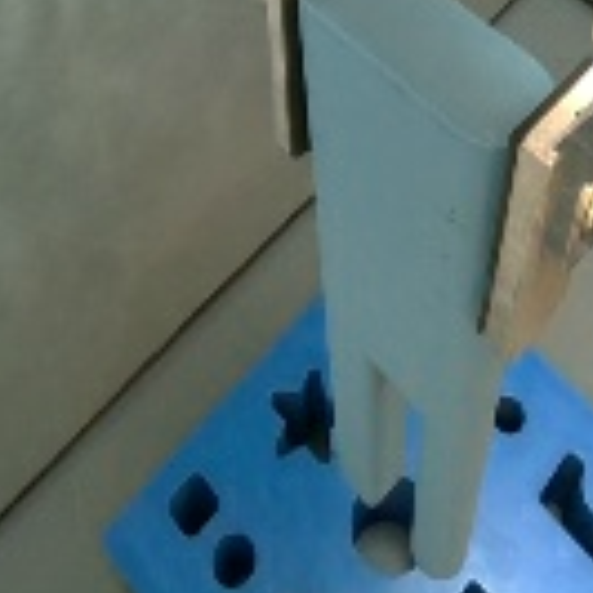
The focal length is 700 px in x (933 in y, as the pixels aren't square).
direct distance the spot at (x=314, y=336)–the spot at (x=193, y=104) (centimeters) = 14
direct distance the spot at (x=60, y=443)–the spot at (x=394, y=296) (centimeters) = 33
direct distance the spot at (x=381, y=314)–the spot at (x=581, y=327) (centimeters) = 34
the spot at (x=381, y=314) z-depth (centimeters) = 18
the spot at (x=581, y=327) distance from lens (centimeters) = 47
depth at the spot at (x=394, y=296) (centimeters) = 17
